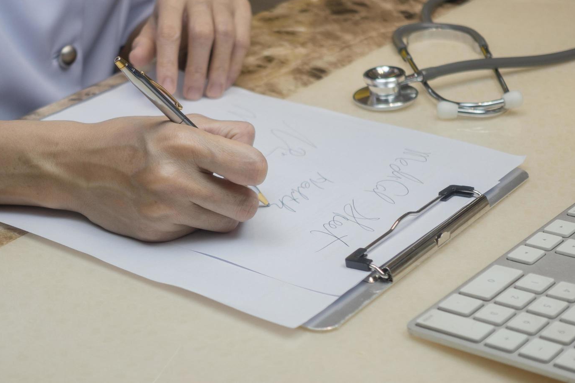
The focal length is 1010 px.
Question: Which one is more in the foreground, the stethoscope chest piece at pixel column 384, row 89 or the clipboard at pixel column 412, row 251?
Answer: The clipboard

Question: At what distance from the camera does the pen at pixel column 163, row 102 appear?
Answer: 22.8 inches

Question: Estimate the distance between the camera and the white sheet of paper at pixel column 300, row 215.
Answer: 24.0 inches

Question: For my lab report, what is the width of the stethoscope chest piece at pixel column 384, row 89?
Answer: 1.8 inches

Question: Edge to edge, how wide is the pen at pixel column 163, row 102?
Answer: 0.4 inches

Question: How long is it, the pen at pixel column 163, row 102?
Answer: 4.7 inches

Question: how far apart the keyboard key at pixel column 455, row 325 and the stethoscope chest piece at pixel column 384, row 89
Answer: 10.9 inches

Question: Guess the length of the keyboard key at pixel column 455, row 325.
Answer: 1.4 inches

